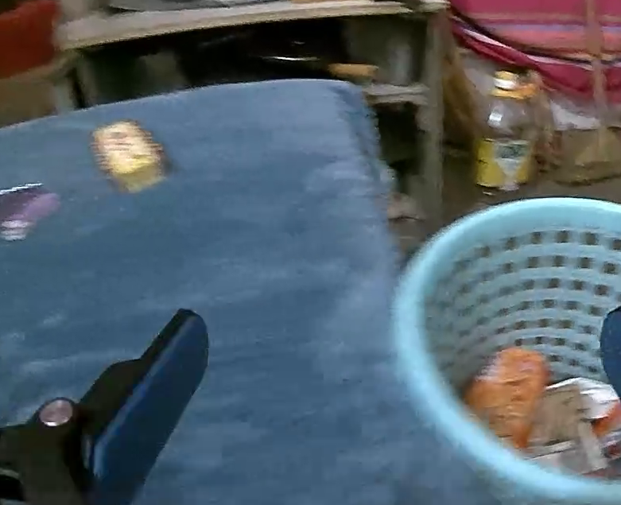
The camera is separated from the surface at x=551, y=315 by 396 mm.
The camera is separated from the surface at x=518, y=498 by 201 mm.
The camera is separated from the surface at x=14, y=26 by 802 mm.
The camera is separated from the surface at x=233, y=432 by 237 mm.
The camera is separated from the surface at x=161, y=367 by 93 mm.
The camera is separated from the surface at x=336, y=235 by 350 mm.
